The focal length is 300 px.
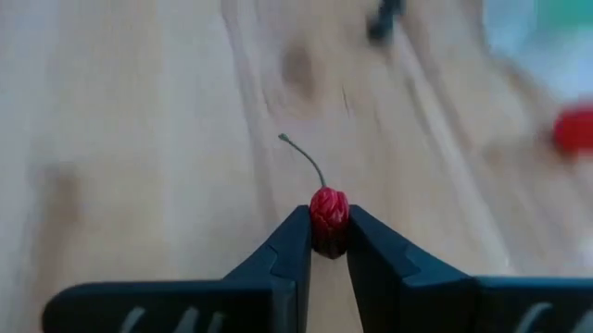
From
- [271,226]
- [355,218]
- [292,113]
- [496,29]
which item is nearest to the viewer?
[355,218]

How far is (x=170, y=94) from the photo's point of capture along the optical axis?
14.7cm

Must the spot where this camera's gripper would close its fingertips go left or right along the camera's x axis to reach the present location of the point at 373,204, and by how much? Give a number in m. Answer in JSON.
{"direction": "right", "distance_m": 0.021}

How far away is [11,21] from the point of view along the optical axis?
161 millimetres

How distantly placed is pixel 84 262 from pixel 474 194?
0.163 m

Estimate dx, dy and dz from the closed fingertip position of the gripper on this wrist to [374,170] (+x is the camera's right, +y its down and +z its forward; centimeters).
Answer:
(2.4, -1.7, 2.7)

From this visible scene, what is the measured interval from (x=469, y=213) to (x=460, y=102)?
0.200 feet

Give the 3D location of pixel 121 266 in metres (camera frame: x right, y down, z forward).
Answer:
(-0.067, 0.037, 0.113)

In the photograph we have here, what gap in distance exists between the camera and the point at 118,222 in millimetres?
119

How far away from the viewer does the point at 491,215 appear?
13.0cm

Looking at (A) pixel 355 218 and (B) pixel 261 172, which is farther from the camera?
(B) pixel 261 172

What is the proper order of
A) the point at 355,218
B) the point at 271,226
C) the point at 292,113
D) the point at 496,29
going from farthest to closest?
the point at 496,29 > the point at 292,113 > the point at 271,226 > the point at 355,218

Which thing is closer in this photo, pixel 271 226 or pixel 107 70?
pixel 271 226

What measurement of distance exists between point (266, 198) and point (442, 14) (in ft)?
0.524

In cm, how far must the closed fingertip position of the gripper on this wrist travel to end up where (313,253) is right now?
1.9

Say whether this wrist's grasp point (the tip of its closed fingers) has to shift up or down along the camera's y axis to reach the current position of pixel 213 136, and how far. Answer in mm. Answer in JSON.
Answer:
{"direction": "up", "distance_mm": 33}

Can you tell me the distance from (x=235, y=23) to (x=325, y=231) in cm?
13.5

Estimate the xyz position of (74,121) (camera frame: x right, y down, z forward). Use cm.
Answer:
(-10.4, -2.1, 13.7)

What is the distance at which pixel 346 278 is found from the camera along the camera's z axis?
0.116 meters

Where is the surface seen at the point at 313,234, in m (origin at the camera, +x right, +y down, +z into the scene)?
(0.005, 0.022, 0.098)

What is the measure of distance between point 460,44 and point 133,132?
0.599 feet

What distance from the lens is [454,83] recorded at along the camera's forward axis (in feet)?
0.529

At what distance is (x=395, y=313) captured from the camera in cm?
6.1

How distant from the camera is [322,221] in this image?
96 mm

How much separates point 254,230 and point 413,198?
70mm

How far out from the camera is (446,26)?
7.09 inches

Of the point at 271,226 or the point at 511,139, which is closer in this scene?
the point at 271,226
